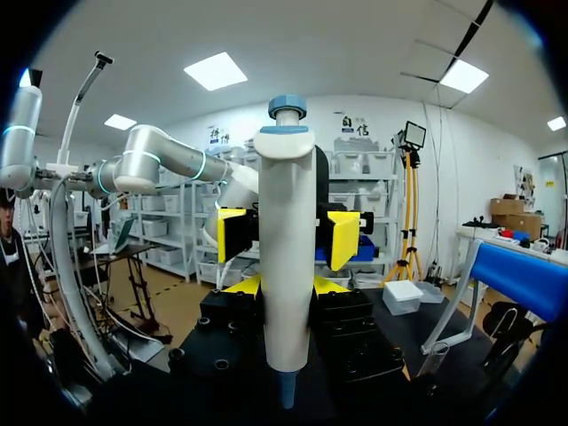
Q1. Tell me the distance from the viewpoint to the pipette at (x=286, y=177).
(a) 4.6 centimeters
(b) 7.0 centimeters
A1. b

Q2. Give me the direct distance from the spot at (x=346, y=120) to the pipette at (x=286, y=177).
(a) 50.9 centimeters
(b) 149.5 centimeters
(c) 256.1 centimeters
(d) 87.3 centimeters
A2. c

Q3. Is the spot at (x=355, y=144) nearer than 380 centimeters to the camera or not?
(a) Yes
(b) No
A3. a

